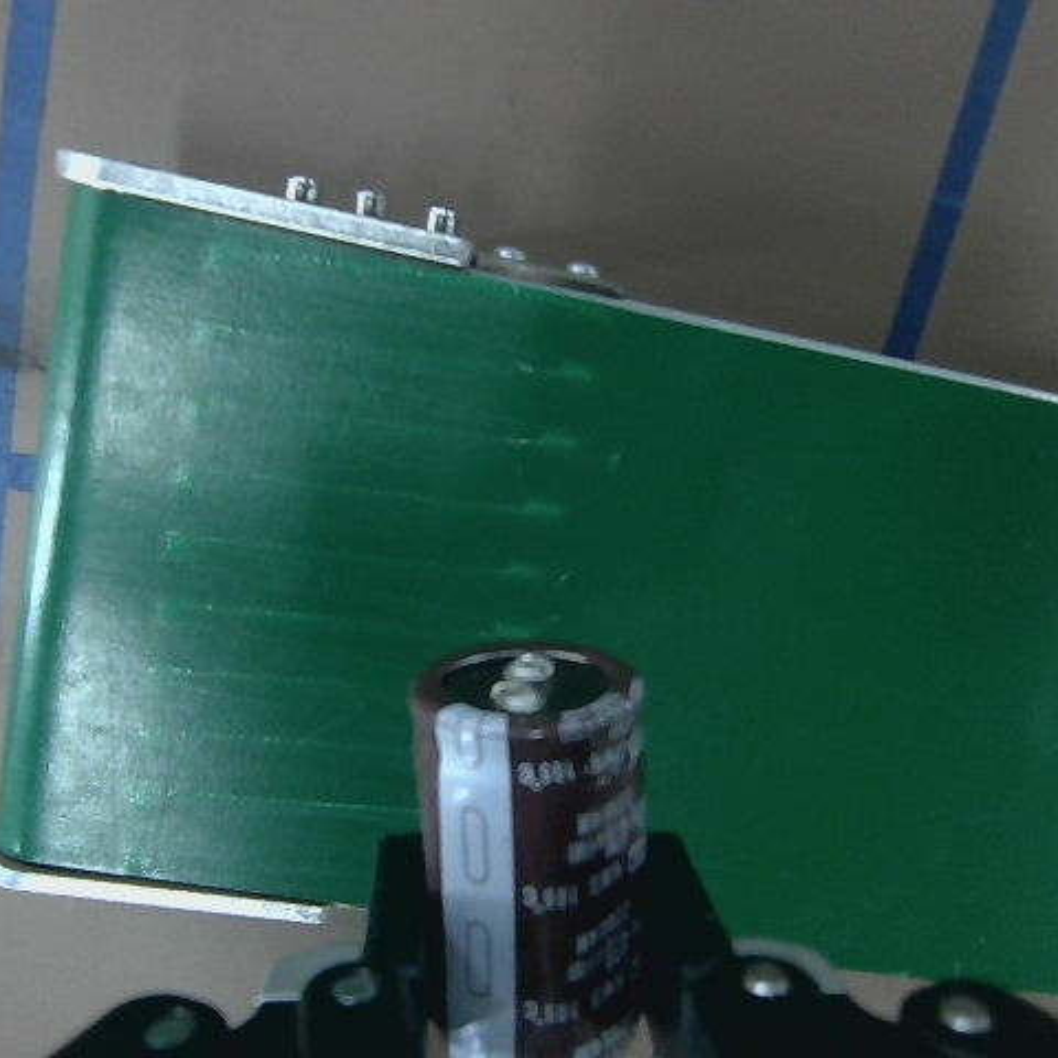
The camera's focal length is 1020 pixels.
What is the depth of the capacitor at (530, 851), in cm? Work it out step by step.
Real size ~ 3.0 cm
Edges: (424, 855), (646, 848)
Size in pixels = sqrt((646 - 424)**2 + (855 - 848)**2) = 222 px
Depth = focal length * real size / size in pixels = 1020 * 3.0 / 222 = 13.8 cm
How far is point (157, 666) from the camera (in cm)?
22.4
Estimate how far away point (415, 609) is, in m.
0.228
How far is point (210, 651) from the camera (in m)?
0.225
